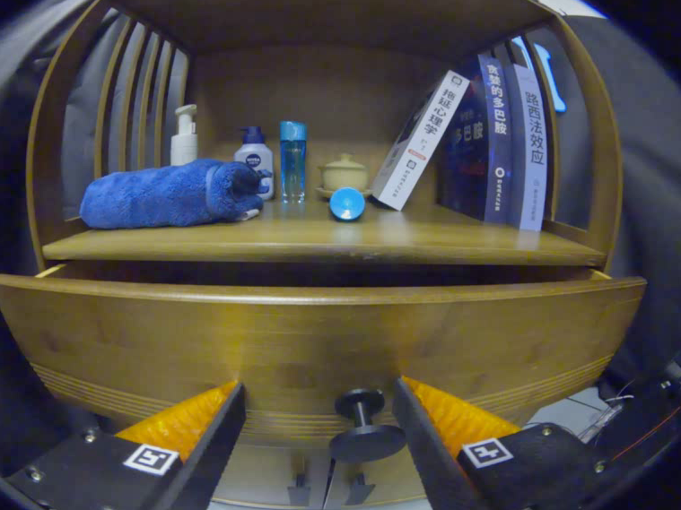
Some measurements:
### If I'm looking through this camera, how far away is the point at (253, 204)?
30.9 cm

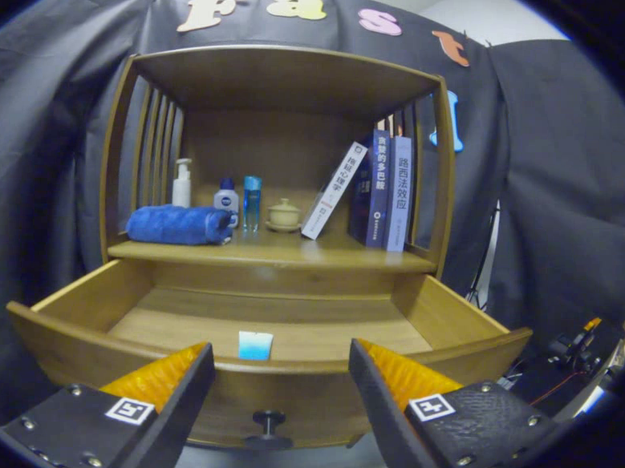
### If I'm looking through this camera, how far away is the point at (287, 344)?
34.2 cm

